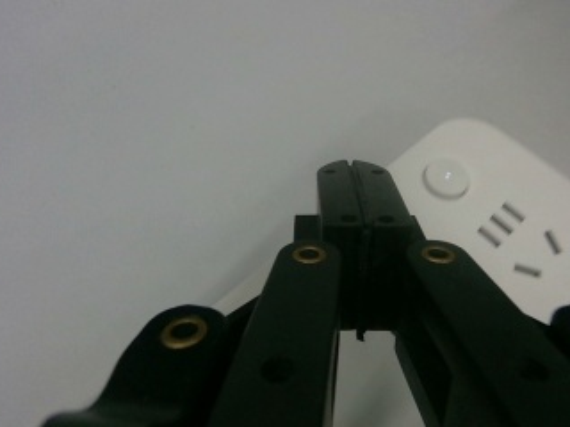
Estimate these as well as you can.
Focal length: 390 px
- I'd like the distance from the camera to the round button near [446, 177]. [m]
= 0.13
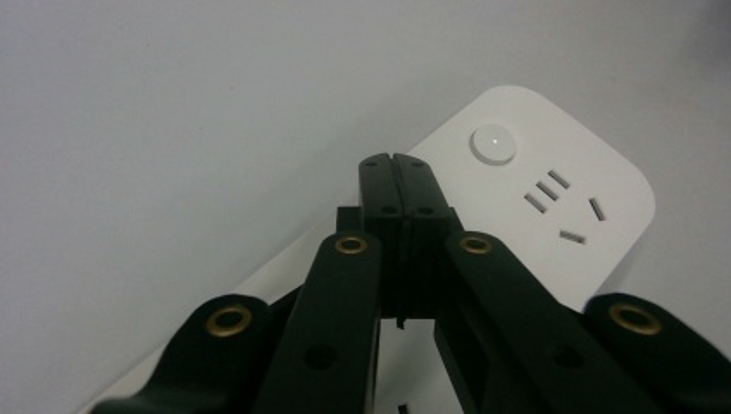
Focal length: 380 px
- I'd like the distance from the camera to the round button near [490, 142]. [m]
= 0.12
